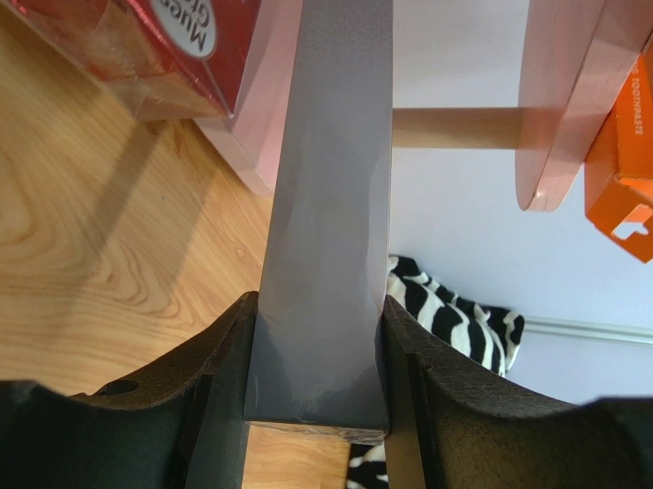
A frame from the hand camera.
Query: Quick one: depth of the spot at pixel (575, 189), in mm? Digits only.
Result: 582
Query: The spot at pixel (565, 314) — depth, in mm? Digits only.
Result: 924
Query: Estimate depth: the spot at pixel (278, 92). (in mm) Digits only.
Result: 285
Query: What's the distance to the spot at pixel (151, 327) from the camera position, in mm? Digits only.
Result: 220
Query: What distance separates the spot at pixel (321, 70) from the camera, in mm? Digits only.
Result: 159
Query: How far is the spot at pixel (565, 314) away from the spot at pixel (151, 327), in mm? Digits only.
Result: 923
